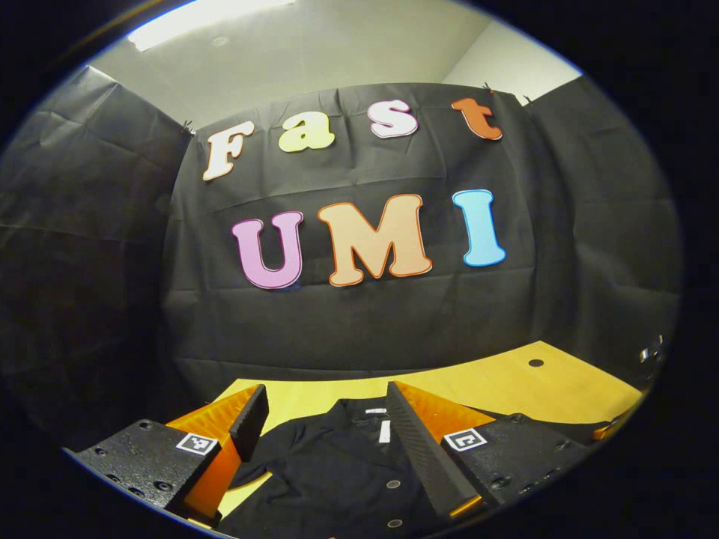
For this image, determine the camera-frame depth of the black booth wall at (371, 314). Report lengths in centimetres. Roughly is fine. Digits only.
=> 75
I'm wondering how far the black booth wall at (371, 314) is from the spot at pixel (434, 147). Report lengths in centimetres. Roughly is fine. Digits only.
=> 72
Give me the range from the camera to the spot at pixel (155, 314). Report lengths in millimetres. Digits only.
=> 683
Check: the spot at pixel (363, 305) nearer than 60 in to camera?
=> yep
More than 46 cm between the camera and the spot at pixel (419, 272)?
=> yep
